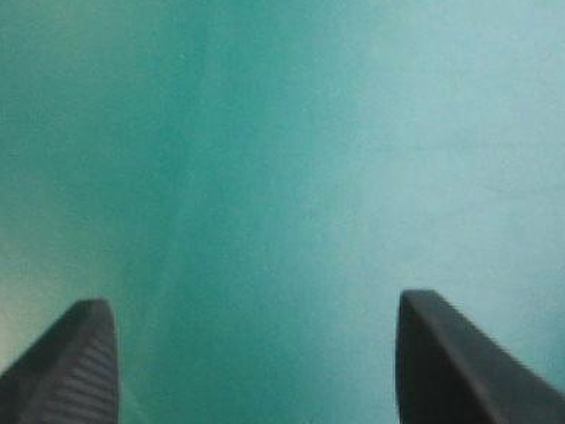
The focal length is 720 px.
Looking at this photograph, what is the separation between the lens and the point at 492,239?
28.2 cm

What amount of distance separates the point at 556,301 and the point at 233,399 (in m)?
0.125

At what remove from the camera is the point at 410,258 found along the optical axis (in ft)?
0.919

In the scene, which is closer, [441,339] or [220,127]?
[441,339]

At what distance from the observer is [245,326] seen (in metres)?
0.275

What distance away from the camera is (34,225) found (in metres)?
0.279

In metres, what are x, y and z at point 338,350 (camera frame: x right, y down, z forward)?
(0.021, 0.051, 0.274)

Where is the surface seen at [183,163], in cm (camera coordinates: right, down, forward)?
(-3.9, -1.9, 28.5)

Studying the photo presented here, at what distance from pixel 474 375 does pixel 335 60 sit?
218 mm

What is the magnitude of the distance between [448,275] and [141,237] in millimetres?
118

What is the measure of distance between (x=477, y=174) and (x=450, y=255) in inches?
1.33

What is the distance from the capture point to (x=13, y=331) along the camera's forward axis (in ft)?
0.895

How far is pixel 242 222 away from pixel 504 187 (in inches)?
4.02

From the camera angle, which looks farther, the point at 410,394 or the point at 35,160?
the point at 35,160

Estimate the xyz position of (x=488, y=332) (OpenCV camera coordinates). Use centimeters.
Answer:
(7.5, 4.4, 27.6)

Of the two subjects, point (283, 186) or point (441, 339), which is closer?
point (441, 339)

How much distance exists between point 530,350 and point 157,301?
13.8 centimetres

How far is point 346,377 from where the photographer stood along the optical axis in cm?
27.2

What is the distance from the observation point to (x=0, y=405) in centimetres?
8.6

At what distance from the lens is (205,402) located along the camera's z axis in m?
0.270

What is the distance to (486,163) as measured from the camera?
287 mm
